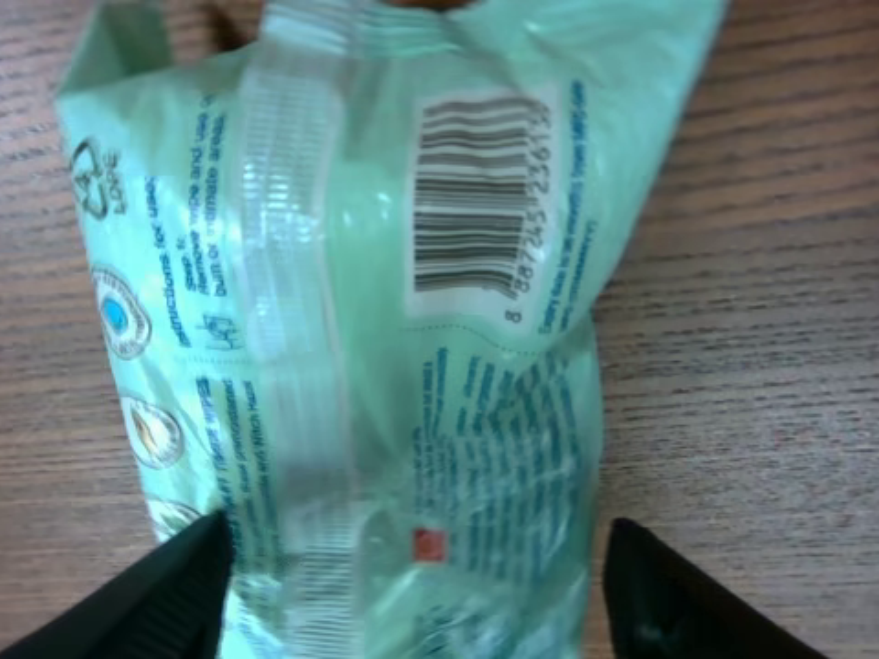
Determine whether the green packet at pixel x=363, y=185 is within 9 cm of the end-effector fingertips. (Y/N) Y
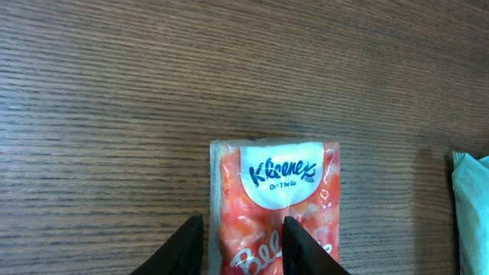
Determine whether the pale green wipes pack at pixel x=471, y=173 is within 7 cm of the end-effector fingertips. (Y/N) N
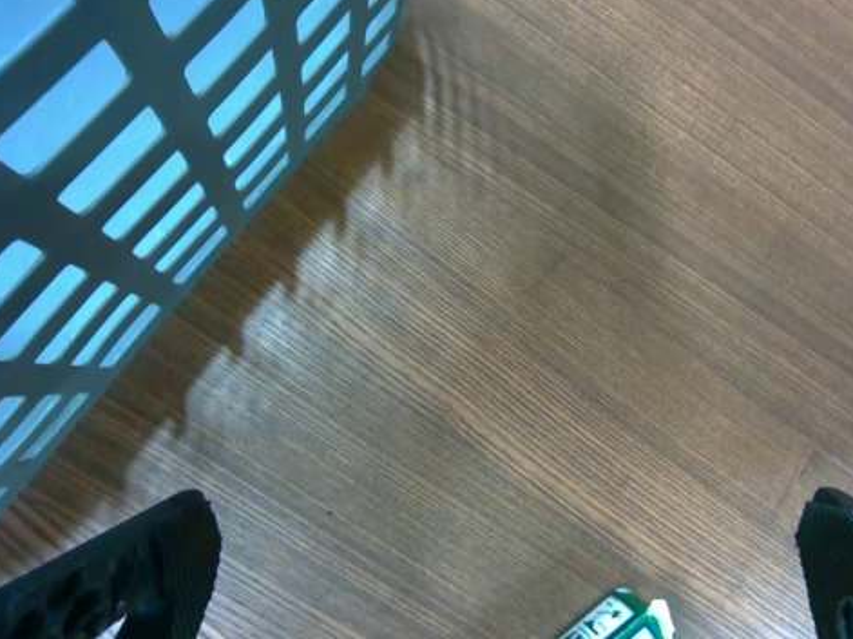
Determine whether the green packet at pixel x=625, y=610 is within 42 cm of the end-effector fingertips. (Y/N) Y
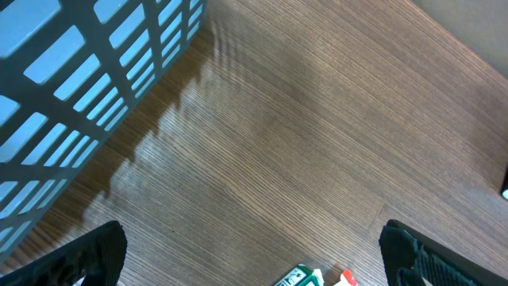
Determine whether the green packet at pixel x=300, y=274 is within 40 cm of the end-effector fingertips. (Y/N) Y
